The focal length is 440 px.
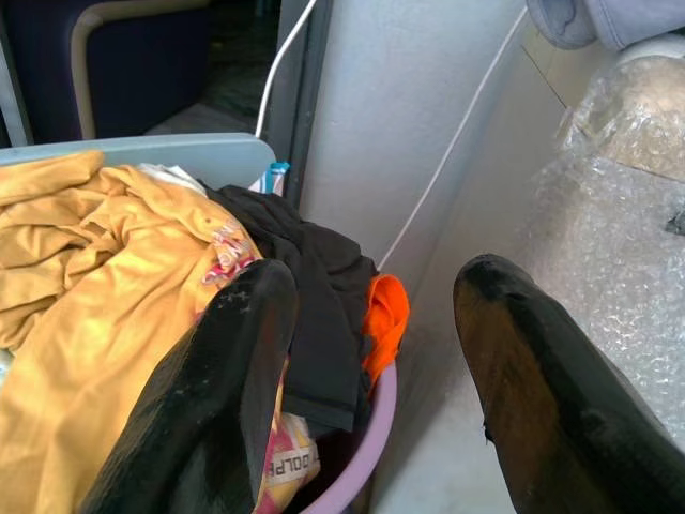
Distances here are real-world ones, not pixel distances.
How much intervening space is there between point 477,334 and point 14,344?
0.911ft

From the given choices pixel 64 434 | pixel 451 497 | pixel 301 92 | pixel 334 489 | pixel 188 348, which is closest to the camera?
pixel 188 348

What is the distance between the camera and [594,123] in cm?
30.9

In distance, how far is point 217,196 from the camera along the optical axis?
0.383m

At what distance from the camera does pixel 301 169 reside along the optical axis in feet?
2.987

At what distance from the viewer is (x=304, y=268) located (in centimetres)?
33.7

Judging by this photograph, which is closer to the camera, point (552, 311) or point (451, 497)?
point (552, 311)

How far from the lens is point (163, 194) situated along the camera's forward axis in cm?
32.4

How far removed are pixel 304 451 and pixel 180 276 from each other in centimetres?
13.7

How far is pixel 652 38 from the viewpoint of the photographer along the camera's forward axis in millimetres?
304

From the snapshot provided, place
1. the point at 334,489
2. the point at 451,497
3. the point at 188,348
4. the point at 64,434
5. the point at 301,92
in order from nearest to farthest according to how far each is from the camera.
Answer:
the point at 188,348, the point at 64,434, the point at 334,489, the point at 451,497, the point at 301,92

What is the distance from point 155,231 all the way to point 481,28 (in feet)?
2.319

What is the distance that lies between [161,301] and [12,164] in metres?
0.210

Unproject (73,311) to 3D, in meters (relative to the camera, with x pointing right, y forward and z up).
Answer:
(-0.164, 0.258, -0.032)

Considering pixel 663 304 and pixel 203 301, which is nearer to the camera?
pixel 203 301

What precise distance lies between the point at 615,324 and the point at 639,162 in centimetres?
12.6

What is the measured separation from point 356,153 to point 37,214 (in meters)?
0.683

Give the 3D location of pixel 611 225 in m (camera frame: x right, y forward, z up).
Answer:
(0.193, 0.312, 0.024)

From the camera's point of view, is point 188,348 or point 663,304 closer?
point 188,348

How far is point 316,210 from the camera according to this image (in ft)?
3.213

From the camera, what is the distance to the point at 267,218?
368mm

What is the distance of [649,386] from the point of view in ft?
1.131

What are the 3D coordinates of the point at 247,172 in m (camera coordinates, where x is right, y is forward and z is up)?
(-0.115, 0.507, 0.100)
